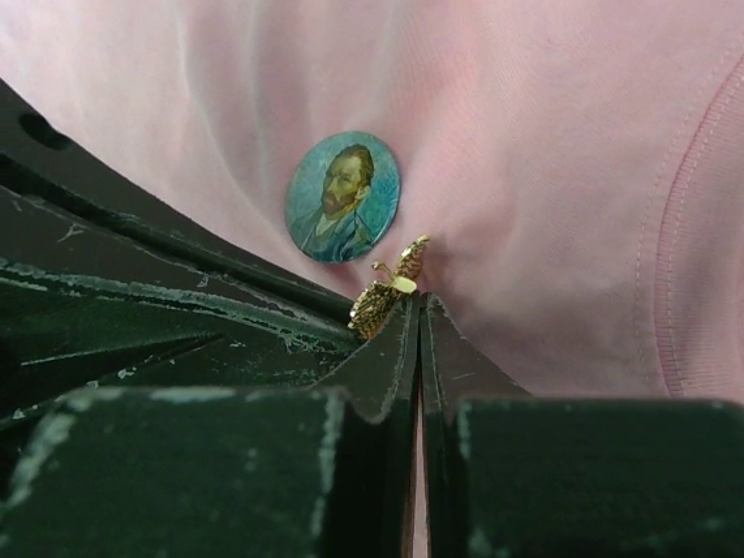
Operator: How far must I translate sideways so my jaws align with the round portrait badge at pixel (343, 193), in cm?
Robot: 2.5 cm to the left
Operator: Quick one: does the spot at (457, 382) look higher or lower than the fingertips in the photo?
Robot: lower
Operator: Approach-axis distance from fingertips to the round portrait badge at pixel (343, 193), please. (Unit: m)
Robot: 0.041 m
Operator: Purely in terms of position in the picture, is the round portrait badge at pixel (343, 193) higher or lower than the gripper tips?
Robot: higher
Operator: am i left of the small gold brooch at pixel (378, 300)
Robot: no
